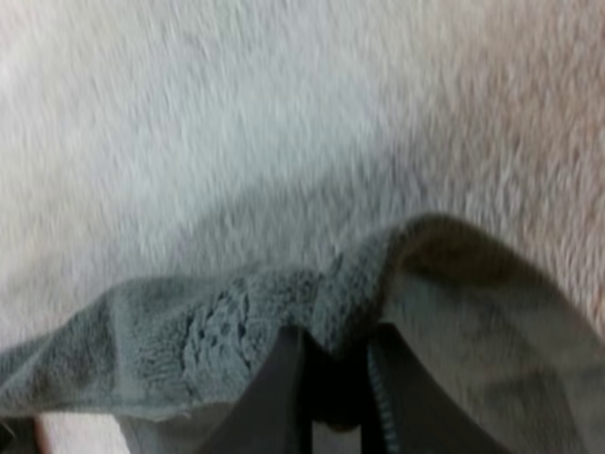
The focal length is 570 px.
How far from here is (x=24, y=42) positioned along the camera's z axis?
12.38 inches

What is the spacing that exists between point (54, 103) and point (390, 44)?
20.1cm

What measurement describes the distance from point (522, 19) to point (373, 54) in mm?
48

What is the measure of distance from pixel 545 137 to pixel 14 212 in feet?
1.00

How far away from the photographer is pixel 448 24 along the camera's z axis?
0.588 ft

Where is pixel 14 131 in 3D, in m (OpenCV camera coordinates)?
(-0.169, -0.060, 0.333)

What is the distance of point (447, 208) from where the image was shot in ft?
0.63

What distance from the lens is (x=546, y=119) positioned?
17.1cm

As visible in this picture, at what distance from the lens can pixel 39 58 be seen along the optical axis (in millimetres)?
310

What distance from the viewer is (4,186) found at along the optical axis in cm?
35.0

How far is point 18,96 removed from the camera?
0.33 m

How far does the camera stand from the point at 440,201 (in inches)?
7.63

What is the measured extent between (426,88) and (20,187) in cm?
25.8

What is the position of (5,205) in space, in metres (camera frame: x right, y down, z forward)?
(-0.185, -0.018, 0.353)

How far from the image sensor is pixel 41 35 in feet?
1.01

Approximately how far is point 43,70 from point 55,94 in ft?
0.05

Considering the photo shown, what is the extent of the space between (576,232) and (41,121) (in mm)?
275

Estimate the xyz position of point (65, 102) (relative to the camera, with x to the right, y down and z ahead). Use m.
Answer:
(-0.128, -0.070, 0.304)
